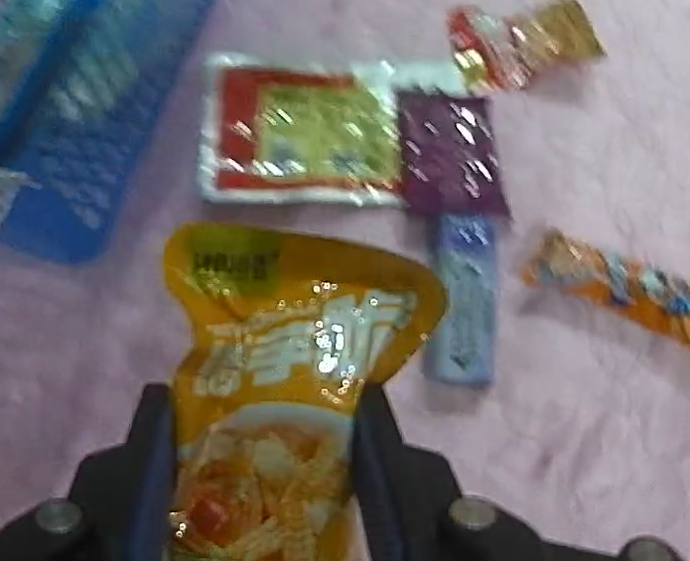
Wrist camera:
Looking at the orange snack pouch located at <280, 424> and the surface at <384, 40>, what sits nearer the lens is the orange snack pouch located at <280, 424>.
Along the camera's viewing axis, the surface at <400, 56> is 13.5 inches out.
Checking the surface at <39, 495> against the surface at <194, 424>, the farther from the camera turns out to be the surface at <39, 495>.
The scene depth at the surface at <120, 478> is 3.4 inches.
